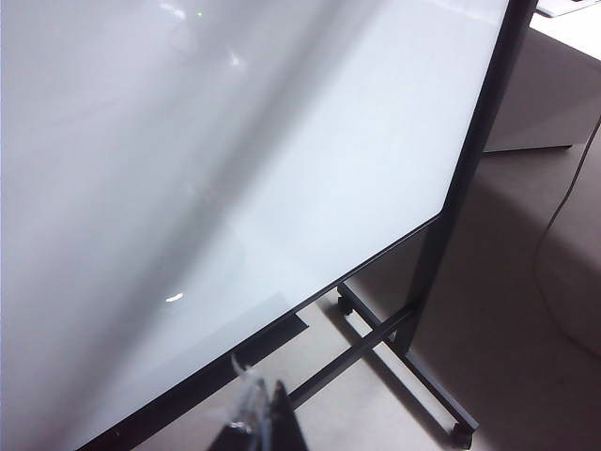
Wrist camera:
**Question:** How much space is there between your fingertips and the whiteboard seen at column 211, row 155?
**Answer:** about 28.0 cm

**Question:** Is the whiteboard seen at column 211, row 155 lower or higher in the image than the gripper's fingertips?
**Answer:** higher

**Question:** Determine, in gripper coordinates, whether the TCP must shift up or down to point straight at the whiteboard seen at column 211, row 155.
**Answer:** down

